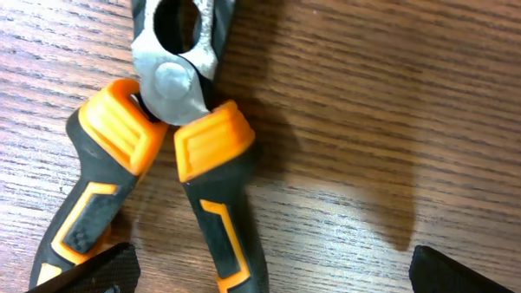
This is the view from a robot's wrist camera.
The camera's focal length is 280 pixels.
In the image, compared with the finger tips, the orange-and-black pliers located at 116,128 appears higher.
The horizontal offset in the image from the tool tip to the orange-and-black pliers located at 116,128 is 36 mm to the left.
